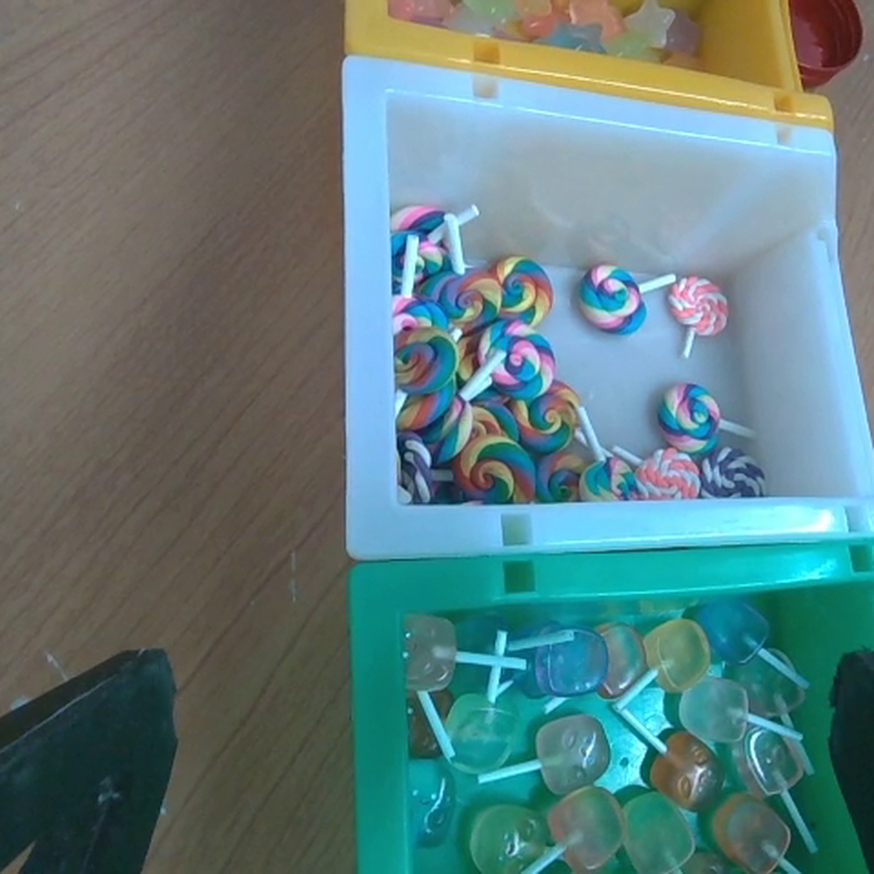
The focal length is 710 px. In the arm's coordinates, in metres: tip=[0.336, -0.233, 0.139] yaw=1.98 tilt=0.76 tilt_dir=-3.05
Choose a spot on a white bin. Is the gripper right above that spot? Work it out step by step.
White bin: pixel (581, 181)
Where the gripper would land: (398, 670)
Error right in the image ≈ 0.046 m
Error up in the image ≈ 0.139 m
Image right, in the arm's axes = (cos(yaw), sin(yaw)) = (cos(1.98), sin(1.98)) = (-0.398, 0.917)
Image up, in the arm's axes = (-sin(yaw), cos(yaw)) = (-0.917, -0.398)
Move = error right · image right + error up · image up = 0.046 · (-0.398, 0.917) + 0.139 · (-0.917, -0.398) = (-0.146, -0.013) m
New position = tip + move = (0.336, -0.233) + (-0.146, -0.013) = (0.190, -0.246) m
Length of the move = √((-0.146)² + (-0.013)²) = 0.147 m
Lined up (within 0.02 m)? 0.147 ≥ 0.02, so no
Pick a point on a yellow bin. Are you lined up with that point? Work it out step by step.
Yellow bin: pixel (747, 59)
Where the gripper would land: (398, 670)
Error right in the image ≈ 0.125 m
Error up in the image ≈ 0.224 m
Image right, in the arm's axes = (cos(yaw), sin(yaw)) = (cos(1.98), sin(1.98)) = (-0.398, 0.917)
Image up, in the arm's axes = (-sin(yaw), cos(yaw)) = (-0.917, -0.398)
Move = error right · image right + error up · image up = 0.125 · (-0.398, 0.917) + 0.224 · (-0.917, -0.398) = (-0.255, 0.025) m
New position = tip + move = (0.336, -0.233) + (-0.255, 0.025) = (0.081, -0.208) m
Length of the move = √((-0.255)² + 0.025²) = 0.256 m
Lined up (within 0.02 m)? 0.256 ≥ 0.02, so no
